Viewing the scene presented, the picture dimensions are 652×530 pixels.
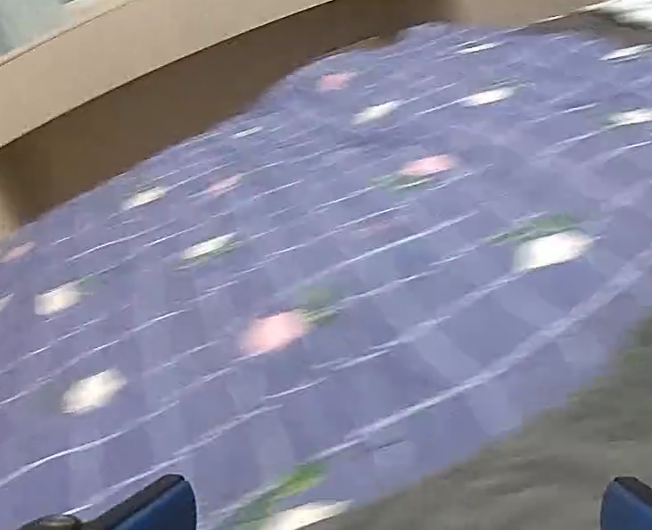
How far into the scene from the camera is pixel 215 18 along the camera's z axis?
1.589 metres

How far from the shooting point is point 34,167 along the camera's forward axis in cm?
174.3

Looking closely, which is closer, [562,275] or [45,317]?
[562,275]

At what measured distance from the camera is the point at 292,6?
1.638 m

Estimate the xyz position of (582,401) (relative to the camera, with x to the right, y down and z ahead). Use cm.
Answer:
(12.7, 6.7, 30.5)

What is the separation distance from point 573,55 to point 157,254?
0.616 metres

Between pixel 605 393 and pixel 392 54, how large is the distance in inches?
37.36

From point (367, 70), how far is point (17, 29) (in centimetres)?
129.1

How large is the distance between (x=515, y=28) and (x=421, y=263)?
734 millimetres

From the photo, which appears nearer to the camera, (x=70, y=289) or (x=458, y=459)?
(x=458, y=459)

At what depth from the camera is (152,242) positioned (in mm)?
791

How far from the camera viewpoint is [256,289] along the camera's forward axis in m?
0.583

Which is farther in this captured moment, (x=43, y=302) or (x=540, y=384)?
(x=43, y=302)

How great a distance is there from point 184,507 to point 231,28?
163.8 centimetres

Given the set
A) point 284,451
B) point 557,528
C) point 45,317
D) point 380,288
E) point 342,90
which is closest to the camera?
point 557,528

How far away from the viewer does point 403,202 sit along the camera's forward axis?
2.113ft

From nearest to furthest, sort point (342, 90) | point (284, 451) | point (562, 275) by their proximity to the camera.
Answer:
point (284, 451), point (562, 275), point (342, 90)

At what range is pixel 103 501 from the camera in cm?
39.6

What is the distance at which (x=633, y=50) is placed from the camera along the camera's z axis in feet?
2.616

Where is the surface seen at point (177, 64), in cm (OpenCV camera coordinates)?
(-41.6, -55.2, 173.3)

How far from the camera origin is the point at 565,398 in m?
0.310

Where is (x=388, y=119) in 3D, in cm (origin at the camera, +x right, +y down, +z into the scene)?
(8.1, -19.7, 87.4)

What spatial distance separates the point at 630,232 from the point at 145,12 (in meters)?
1.413
